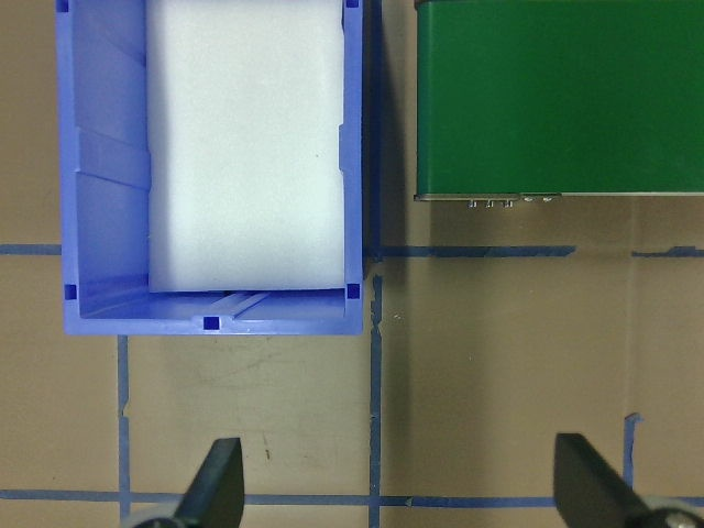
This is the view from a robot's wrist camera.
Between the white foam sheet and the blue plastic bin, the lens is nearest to the blue plastic bin.
